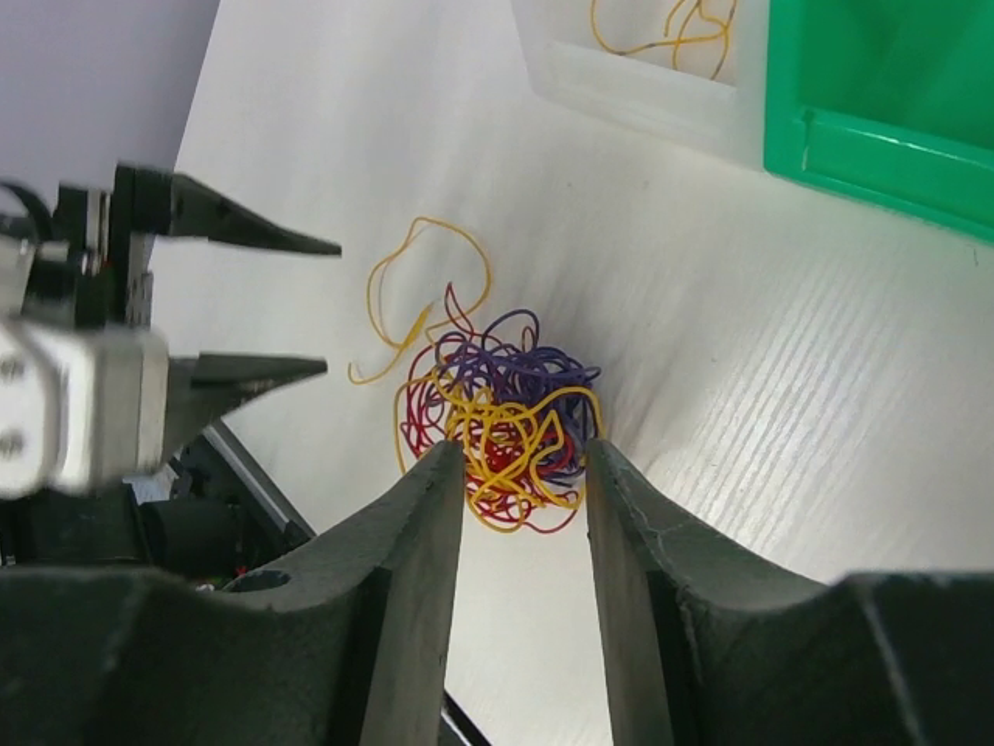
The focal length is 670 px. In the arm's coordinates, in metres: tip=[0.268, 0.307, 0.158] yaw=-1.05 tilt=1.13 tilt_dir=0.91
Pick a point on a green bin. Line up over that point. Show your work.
Green bin: pixel (985, 115)
Going straight down, the gripper lands at: (757, 449)
Gap right in the image ≈ 0.083 m
Gap up in the image ≈ 0.110 m
Image right, in the arm's axes = (cos(yaw), sin(yaw)) = (cos(-1.05), sin(-1.05)) = (0.498, -0.867)
Image up, in the arm's axes = (-sin(yaw), cos(yaw)) = (0.867, 0.498)
Move = gap right · image right + gap up · image up = 0.083 · (0.498, -0.867) + 0.110 · (0.867, 0.498) = (0.137, -0.017) m
Goal = tip + move = (0.268, 0.307) + (0.137, -0.017) = (0.405, 0.290) m
Length of the move = √(0.137² + (-0.017)²) = 0.138 m
Lined up before the move (within 0.02 m)? 0.138 ≥ 0.02, so no
